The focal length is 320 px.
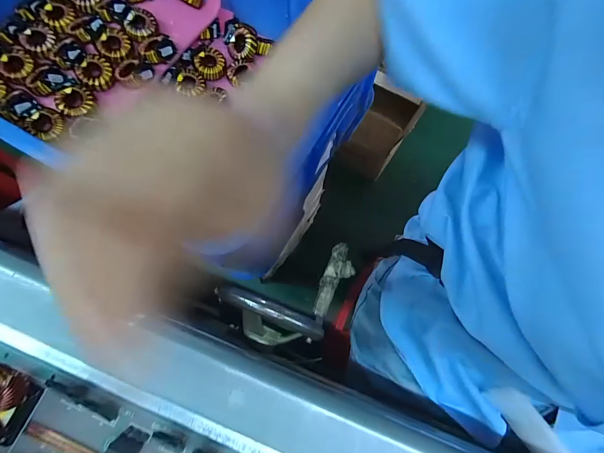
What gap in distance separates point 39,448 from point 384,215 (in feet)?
3.30

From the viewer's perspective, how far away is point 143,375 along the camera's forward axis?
192 millimetres

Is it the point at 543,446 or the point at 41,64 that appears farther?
the point at 41,64

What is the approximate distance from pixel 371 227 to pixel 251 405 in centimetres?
93.7

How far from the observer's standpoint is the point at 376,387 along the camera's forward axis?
34.9 centimetres

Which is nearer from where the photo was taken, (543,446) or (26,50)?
(543,446)

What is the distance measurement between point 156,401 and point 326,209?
89.9cm

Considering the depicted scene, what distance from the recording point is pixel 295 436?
0.18 m

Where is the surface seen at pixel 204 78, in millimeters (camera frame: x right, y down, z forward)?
(-159, -240, 513)

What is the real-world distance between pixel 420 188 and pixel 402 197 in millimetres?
64

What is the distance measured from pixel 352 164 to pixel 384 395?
0.78m

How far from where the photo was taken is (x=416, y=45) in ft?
0.65

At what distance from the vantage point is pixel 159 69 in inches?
19.32

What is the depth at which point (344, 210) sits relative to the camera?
107.1cm

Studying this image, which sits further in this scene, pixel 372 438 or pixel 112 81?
pixel 112 81

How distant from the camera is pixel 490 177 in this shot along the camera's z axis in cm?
25.1

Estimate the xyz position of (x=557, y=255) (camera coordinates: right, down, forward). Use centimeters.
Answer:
(13.4, 1.5, 16.6)

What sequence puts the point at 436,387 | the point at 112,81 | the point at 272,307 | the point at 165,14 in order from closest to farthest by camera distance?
the point at 272,307, the point at 436,387, the point at 112,81, the point at 165,14

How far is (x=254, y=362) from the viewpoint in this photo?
0.20m

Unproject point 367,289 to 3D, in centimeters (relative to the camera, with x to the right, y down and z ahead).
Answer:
(8.4, 8.1, 40.6)

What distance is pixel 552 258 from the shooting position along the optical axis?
170mm

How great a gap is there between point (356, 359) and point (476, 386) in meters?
0.12

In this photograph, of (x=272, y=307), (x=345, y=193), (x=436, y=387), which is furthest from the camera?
(x=345, y=193)
